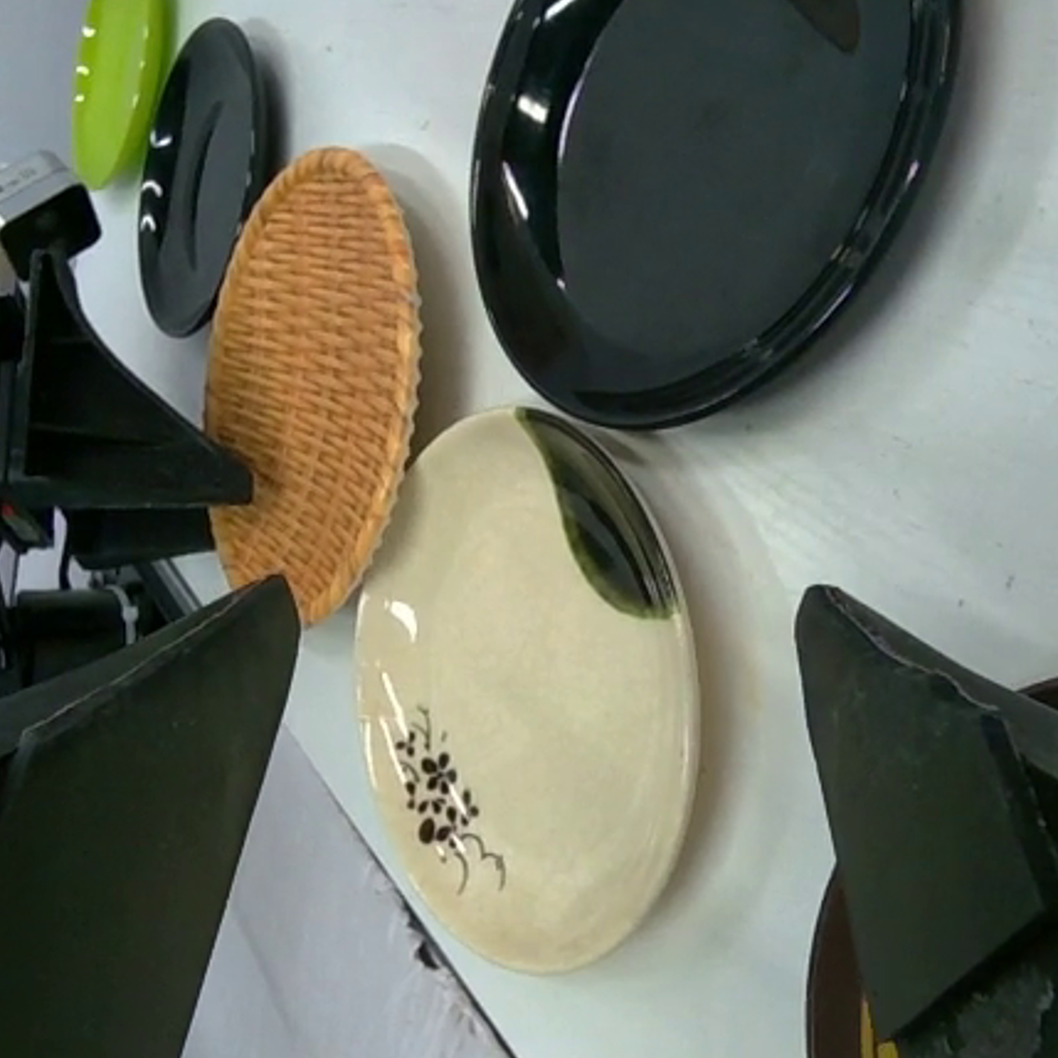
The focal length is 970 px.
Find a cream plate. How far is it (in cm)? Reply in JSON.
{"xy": [526, 676], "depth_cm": 28.3}
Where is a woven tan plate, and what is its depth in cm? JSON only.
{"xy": [314, 376], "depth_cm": 36.5}
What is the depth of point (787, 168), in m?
0.217
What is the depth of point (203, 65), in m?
0.468
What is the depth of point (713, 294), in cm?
23.1
